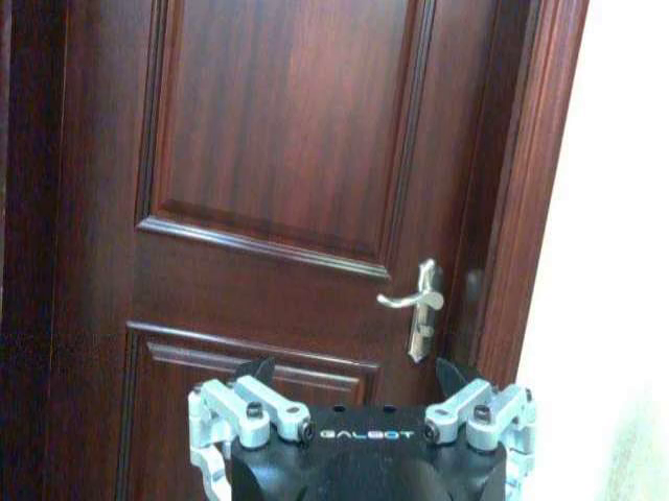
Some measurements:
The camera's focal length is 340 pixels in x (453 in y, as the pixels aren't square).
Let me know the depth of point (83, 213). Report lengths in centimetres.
The camera is 51.5 centimetres from point (83, 213).
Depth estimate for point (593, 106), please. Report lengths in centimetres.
It's about 51.2 centimetres away.
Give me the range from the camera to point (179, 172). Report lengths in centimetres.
54.1 centimetres.
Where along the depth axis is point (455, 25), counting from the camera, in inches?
Somewhere near 22.2 inches.
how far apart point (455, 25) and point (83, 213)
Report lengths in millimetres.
About 631 millimetres.
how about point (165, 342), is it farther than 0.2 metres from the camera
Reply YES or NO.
YES.
